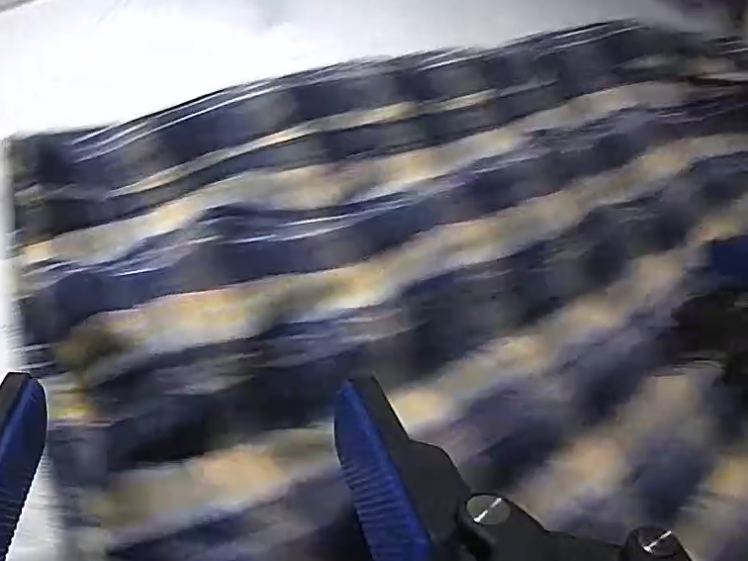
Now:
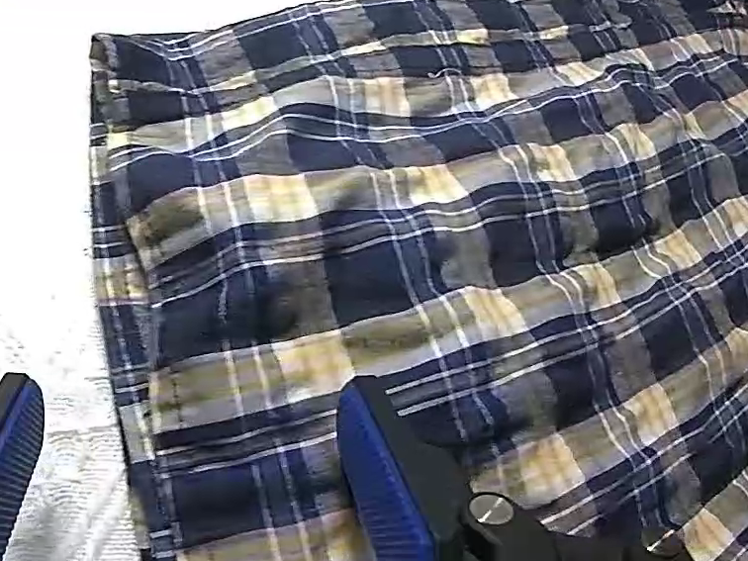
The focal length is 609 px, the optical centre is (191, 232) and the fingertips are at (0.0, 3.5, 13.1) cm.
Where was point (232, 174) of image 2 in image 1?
[157, 291]
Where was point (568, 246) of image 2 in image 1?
[498, 325]
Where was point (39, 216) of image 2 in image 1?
out of view
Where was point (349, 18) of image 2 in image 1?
[268, 102]
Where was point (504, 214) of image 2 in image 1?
[433, 310]
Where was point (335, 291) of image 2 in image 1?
[269, 405]
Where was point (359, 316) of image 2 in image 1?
[291, 426]
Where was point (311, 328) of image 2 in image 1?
[246, 441]
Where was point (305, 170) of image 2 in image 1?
[232, 282]
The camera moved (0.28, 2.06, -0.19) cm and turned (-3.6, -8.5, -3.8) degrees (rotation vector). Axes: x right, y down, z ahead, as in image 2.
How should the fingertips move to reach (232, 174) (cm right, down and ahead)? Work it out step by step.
Match in image 1: (157, 291)
Lens distortion: small
Without the rotation = (157, 291) rotated by (3.6, 8.5, 3.8) degrees = (245, 253)
Parallax in y = 253 − 174 = 79 px
Pixels from centre = 253 − 232 = 21 px
Depth = (focal length × move down − pixels from centre × move ahead) / parallax = (609 × 2.06 − 21 × (-0.19)) / 79 = (1254.54 − (-3.99)) / 79 = 1258.53 / 79 = 15.9 cm
Right of the camera = (x − centre x) × depth / focal length = (232 − 191) × 15.9 / 609 = 1.1 cm
Down from the camera = (y − centre y) × depth / focal length = (174 − 232) × 15.9 / 609 = -1.5 cm
Offset = (right, down, depth) − fingertips = (1.1, -1.5, 15.9) − (0.0, 3.5, 13.1) = (1.1, -5.0, 2.8) cm
Is that point where the fingertips would close? no
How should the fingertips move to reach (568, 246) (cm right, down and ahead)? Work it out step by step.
Match in image 1: (498, 325)
Lens distortion: too large to triangulate
Depth ≈ 15.3 cm
Right of the camera ≈ 11.0 cm
Down from the camera ≈ 0.4 cm
Offset = (right, down, depth) − fingertips = (11.0, 0.4, 15.3) − (0.0, 3.5, 13.1) = (11.0, -3.1, 2.2) cm
Is that point where the fingertips would close? no
